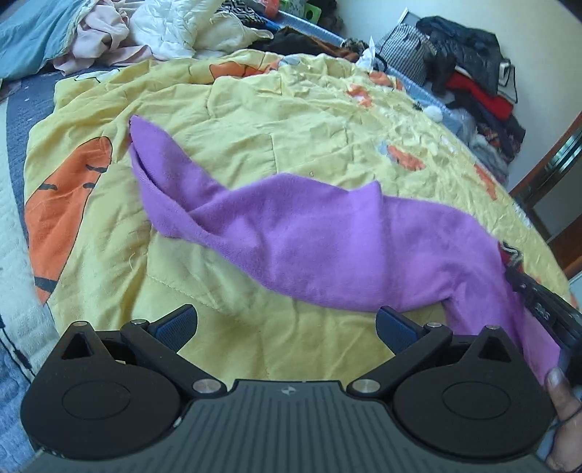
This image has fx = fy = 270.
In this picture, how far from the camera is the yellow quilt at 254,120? 31 cm.
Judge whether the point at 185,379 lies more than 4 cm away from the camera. Yes.
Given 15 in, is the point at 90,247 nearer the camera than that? Yes.
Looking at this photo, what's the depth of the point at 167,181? 20 cm.
